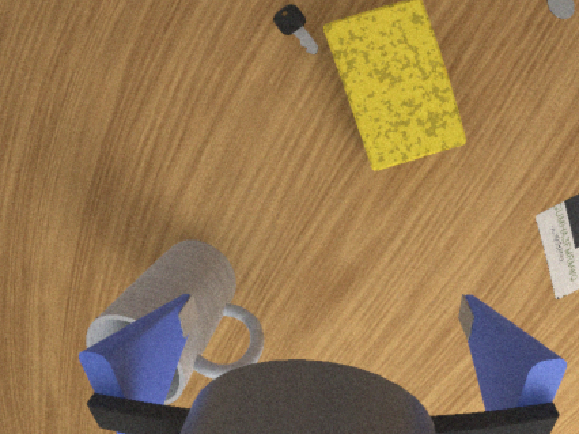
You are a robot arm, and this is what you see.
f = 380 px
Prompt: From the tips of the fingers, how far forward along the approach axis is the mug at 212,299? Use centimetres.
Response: 8.3 centimetres

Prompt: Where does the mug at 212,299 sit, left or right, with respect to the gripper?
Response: Left

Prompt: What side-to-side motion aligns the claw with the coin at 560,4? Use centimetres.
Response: 16.5 centimetres right

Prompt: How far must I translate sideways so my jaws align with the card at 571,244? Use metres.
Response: 0.196 metres right

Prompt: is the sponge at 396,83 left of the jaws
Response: No

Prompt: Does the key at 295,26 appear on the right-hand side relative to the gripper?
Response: No

